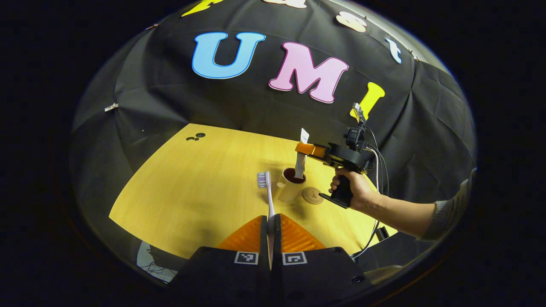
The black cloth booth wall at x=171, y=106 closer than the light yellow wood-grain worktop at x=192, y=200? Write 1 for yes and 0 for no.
0
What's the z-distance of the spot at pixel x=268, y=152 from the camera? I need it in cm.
64.8 cm
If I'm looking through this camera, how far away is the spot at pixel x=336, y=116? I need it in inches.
26.8 in
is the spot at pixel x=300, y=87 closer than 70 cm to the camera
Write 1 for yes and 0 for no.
1
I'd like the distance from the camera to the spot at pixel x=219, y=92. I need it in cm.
55.7 cm
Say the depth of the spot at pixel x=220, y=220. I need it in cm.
31.1 cm
